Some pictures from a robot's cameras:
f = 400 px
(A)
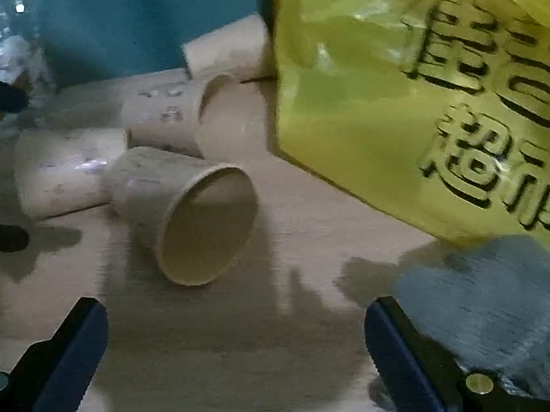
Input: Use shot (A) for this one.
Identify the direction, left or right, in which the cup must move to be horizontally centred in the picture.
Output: right
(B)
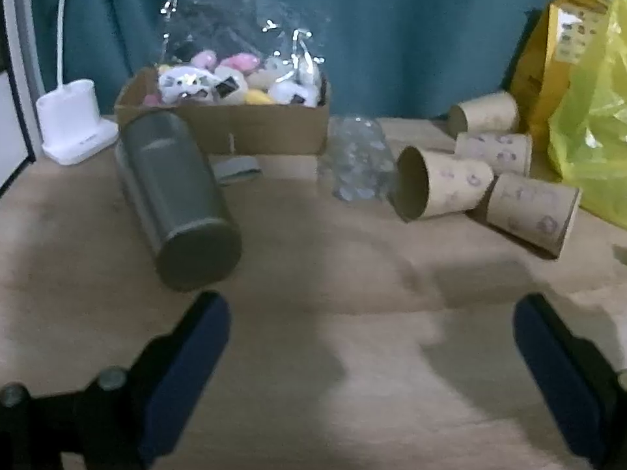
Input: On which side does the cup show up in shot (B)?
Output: right
